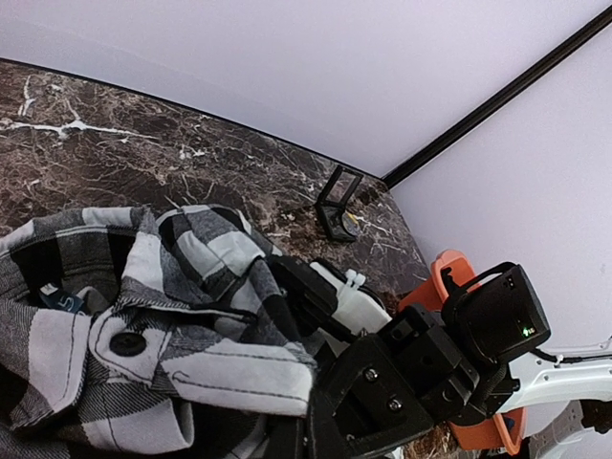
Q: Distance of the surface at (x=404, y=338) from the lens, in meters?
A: 0.177 meters
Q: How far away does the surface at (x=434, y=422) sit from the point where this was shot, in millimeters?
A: 146 millimeters
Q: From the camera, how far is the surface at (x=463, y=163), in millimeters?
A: 799 millimeters
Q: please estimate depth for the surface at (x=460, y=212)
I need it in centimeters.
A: 79.9 centimeters
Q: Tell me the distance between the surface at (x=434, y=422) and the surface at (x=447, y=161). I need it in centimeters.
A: 82.2 centimeters
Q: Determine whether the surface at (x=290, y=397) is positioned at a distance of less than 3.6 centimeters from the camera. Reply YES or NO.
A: NO
